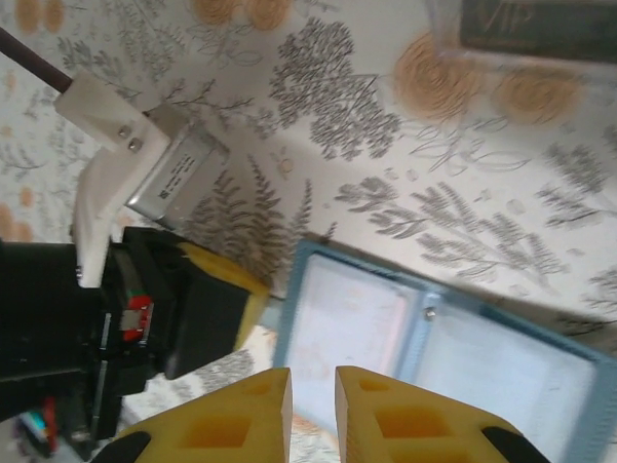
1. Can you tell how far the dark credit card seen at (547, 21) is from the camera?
0.143 metres.
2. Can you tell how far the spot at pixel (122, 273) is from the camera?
0.158 metres.
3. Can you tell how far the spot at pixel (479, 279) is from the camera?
0.183 metres.
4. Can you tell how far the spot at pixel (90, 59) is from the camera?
0.306 metres.
